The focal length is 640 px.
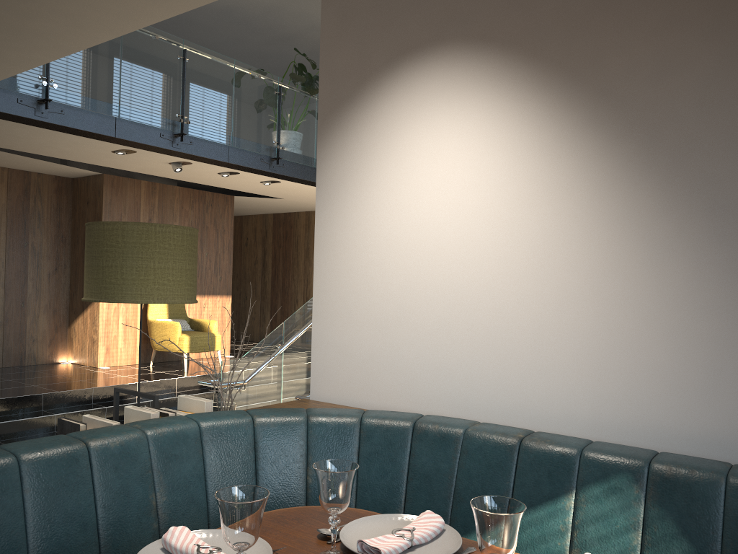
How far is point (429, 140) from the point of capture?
7.21 ft

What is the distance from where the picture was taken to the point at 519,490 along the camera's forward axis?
175cm

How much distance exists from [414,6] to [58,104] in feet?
16.2

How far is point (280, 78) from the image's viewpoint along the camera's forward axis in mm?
8313

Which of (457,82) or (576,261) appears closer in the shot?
(576,261)

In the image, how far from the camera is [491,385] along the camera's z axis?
6.70 feet

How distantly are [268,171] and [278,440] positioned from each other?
6657mm

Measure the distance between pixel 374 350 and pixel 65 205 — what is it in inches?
328

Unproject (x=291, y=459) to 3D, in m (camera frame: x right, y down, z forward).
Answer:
(-0.24, 0.53, 1.97)

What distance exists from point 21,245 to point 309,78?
15.0 feet

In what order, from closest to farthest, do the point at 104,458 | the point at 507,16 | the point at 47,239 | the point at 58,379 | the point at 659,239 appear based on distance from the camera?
1. the point at 104,458
2. the point at 659,239
3. the point at 507,16
4. the point at 58,379
5. the point at 47,239

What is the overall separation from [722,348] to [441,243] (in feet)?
2.93

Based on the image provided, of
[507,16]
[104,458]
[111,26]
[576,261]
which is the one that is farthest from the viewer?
[111,26]

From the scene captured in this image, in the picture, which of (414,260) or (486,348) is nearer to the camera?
(486,348)

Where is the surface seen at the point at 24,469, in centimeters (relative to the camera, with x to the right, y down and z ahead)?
(-80, 42, 148)

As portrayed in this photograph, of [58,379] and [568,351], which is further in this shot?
[58,379]

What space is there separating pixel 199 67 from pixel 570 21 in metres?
6.17

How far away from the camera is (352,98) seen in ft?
7.89

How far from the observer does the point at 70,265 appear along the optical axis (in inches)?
367

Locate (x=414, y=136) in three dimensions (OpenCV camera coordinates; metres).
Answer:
(0.16, -0.52, 2.24)

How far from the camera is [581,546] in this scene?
5.31 ft

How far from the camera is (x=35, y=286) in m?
8.94

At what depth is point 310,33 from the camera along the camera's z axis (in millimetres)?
11565
